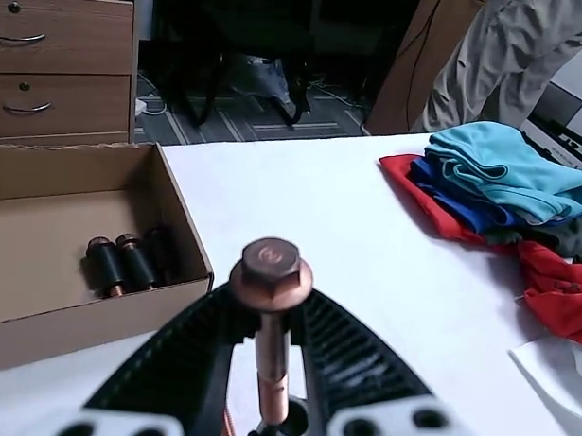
From where the picture was taken, point (520, 155) is about 20.7 inches away.
As far as I can tell, point (330, 38) is 84.8 inches from the camera.
The distance separating point (237, 111) and point (520, 155) is roughly 63.4 inches.
A string stretched from point (380, 220) to point (218, 232) would measure 7.1 inches.
